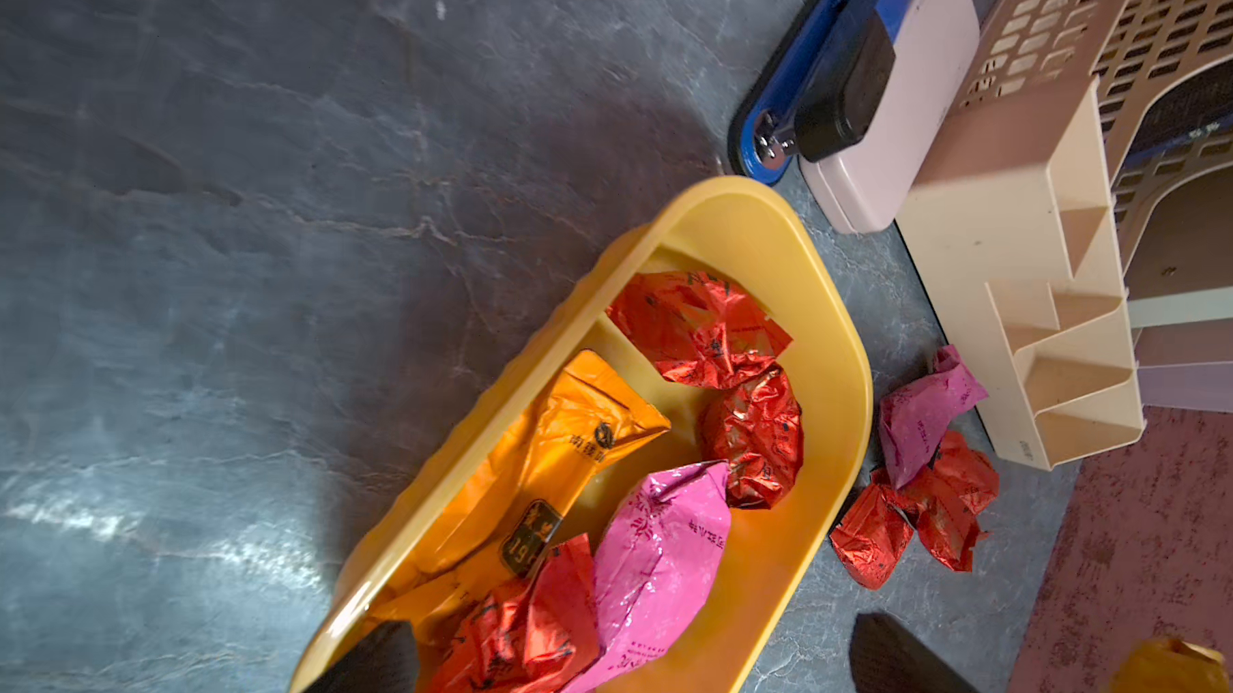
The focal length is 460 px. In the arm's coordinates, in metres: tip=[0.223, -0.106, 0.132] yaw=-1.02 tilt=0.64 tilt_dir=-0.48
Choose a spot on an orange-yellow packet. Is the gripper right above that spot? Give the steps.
Orange-yellow packet: at (591, 420)
Going straight down, the gripper lands at: (494, 479)
Gap right in the image ≈ 0.035 m
Gap up in the image ≈ 0.022 m
Image right, in the arm's axes = (cos(yaw), sin(yaw)) = (cos(-1.02), sin(-1.02)) = (0.523, -0.852)
Image up, in the arm's axes = (-sin(yaw), cos(yaw)) = (0.852, 0.523)
Move = gap right × image right + gap up × image up = 0.035 × (0.523, -0.852) + 0.022 × (0.852, 0.523) = (0.037, -0.018) m
Target = tip + move = (0.223, -0.106) + (0.037, -0.018) = (0.260, -0.124) m
Length of the move = √(0.037² + (-0.018)²) = 0.041 m
Lined up (within 0.02 m)? 0.041 ≥ 0.02, so no
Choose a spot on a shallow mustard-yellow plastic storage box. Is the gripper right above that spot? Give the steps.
Shallow mustard-yellow plastic storage box: at (728, 230)
Going straight down, the gripper lands at: (494, 479)
Gap right in the image ≈ 0.102 m
Gap up in the image ≈ 0.095 m
Image right, in the arm's axes = (cos(yaw), sin(yaw)) = (cos(-1.02), sin(-1.02)) = (0.523, -0.852)
Image up, in the arm's axes = (-sin(yaw), cos(yaw)) = (0.852, 0.523)
Move = gap right × image right + gap up × image up = 0.102 × (0.523, -0.852) + 0.095 × (0.852, 0.523) = (0.134, -0.037) m
Target = tip + move = (0.223, -0.106) + (0.134, -0.037) = (0.357, -0.143) m
Length of the move = √(0.134² + (-0.037)²) = 0.139 m
Lined up (within 0.02 m)? 0.139 ≥ 0.02, so no
